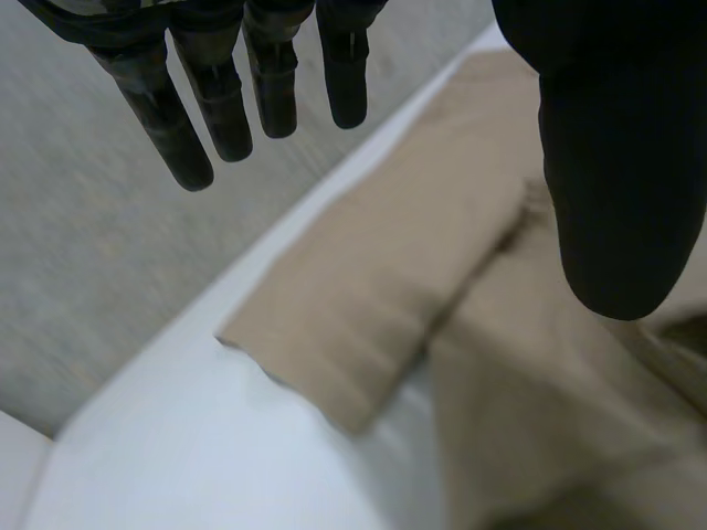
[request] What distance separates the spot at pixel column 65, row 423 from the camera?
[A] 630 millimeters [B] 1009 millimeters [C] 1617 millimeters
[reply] [A] 630 millimeters
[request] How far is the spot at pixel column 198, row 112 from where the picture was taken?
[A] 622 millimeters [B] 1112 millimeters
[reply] [A] 622 millimeters
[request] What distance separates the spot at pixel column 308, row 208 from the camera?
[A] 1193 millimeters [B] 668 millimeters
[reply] [B] 668 millimeters
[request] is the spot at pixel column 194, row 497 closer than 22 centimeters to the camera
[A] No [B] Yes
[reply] [A] No
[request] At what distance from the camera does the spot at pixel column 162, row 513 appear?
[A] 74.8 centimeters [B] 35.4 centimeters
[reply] [B] 35.4 centimeters
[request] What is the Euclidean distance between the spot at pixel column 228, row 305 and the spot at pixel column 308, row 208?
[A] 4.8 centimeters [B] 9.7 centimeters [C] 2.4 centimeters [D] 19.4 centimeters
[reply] [D] 19.4 centimeters
